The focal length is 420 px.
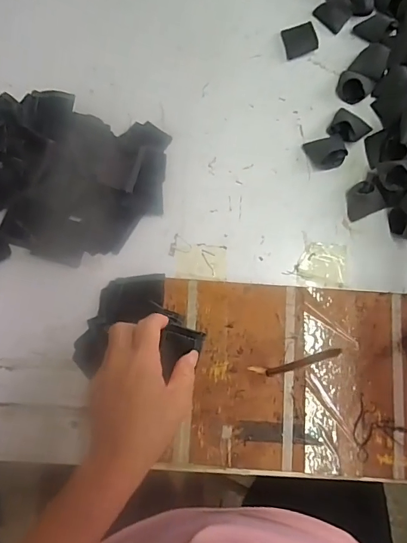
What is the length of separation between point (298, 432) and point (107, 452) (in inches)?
7.35

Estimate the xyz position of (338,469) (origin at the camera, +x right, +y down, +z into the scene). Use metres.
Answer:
(0.125, 0.184, 0.389)

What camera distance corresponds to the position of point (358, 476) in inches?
15.42

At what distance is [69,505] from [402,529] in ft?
3.67

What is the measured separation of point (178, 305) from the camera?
42.9 cm

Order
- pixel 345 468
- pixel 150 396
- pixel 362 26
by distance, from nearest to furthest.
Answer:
1. pixel 150 396
2. pixel 345 468
3. pixel 362 26

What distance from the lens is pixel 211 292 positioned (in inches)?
17.07

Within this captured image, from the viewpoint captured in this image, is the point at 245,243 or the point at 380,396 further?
the point at 245,243

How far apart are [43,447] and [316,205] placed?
1.246ft

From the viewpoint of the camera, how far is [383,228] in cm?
46.5

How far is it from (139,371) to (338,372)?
0.20m

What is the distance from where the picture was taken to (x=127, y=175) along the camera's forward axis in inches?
17.96

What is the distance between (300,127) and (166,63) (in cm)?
18.3

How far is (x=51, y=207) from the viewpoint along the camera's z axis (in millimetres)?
456

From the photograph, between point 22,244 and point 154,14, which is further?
point 154,14

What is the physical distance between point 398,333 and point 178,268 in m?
0.23

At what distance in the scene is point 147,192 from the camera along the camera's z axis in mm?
462

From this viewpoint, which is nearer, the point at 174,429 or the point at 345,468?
the point at 174,429

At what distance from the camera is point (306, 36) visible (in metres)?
0.51

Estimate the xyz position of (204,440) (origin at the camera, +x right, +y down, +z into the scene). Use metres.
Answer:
(0.001, 0.161, 0.400)

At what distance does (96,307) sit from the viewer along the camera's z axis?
440mm

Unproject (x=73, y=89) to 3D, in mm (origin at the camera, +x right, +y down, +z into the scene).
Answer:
(-156, -218, 502)

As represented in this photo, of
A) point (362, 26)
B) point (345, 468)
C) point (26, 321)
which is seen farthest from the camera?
point (362, 26)
